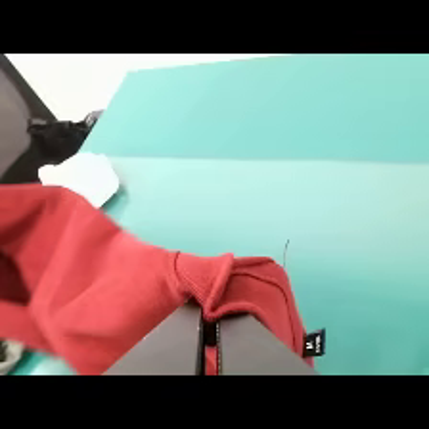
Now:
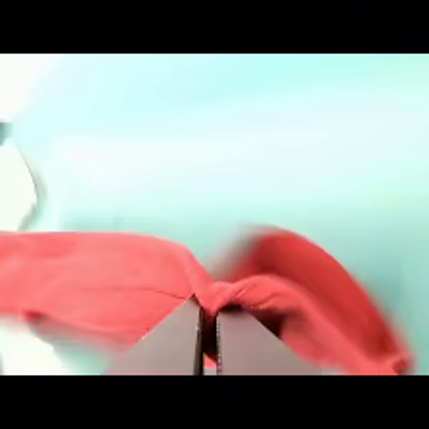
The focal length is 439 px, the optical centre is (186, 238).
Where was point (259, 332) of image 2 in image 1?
on the gripper
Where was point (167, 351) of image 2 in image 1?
on the gripper
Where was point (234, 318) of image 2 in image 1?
on the gripper
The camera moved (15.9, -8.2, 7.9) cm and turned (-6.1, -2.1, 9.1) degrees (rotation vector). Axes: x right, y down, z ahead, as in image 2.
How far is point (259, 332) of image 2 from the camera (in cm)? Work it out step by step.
Match in image 1: it moves with the camera, so can't triangulate
Estimated depth ≈ 12.6 cm
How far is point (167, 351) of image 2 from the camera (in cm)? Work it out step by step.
Match in image 1: it moves with the camera, so can't triangulate
Estimated depth ≈ 11.5 cm
